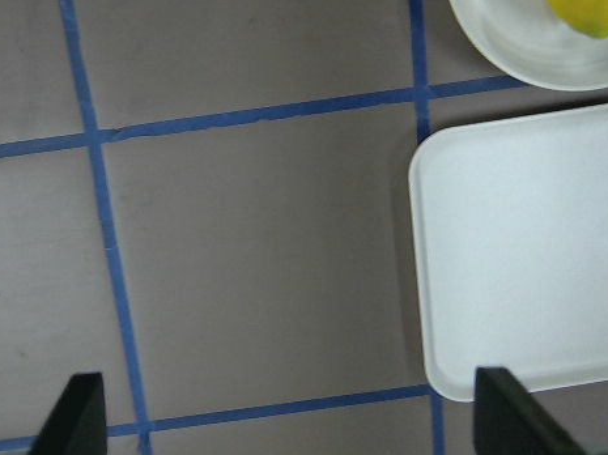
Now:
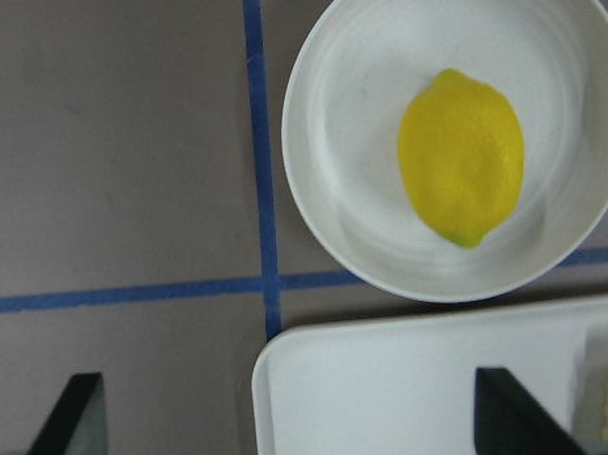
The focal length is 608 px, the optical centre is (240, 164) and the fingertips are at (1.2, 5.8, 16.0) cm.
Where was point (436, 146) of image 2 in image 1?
out of view
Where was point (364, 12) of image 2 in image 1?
out of view
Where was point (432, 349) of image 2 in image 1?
[566, 140]
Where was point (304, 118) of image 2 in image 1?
out of view
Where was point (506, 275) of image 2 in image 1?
out of view
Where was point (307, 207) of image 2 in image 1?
[462, 14]
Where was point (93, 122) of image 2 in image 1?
out of view
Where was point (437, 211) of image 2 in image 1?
[580, 1]
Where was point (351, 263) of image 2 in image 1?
[499, 62]
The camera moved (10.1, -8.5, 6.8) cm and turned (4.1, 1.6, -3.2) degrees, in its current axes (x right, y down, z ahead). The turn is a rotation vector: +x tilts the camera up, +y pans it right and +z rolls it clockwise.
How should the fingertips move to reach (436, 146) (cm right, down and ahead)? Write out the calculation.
In image 1: out of view, so can't triangulate
Estimated depth ≈ 30.6 cm
Right of the camera = (x − centre x) × depth / focal length = (436 − 240) × 30.6 / 608 = 9.9 cm
Down from the camera = (y − centre y) × depth / focal length = (146 − 164) × 30.6 / 608 = -0.9 cm
Offset = (right, down, depth) − fingertips = (9.9, -0.9, 30.6) − (1.2, 5.8, 16.0) = (8.7, -6.7, 14.6) cm
Between the fingers? no
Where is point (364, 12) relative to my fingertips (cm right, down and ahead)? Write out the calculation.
In image 1: out of view, so can't triangulate
Estimated depth ≈ 34.0 cm
Right of the camera = (x − centre x) × depth / focal length = (364 − 240) × 34.0 / 608 = 6.9 cm
Down from the camera = (y − centre y) × depth / focal length = (12 − 164) × 34.0 / 608 = -8.5 cm
Offset = (right, down, depth) − fingertips = (6.9, -8.5, 34.0) − (1.2, 5.8, 16.0) = (5.7, -14.3, 18.0) cm
Between the fingers? no
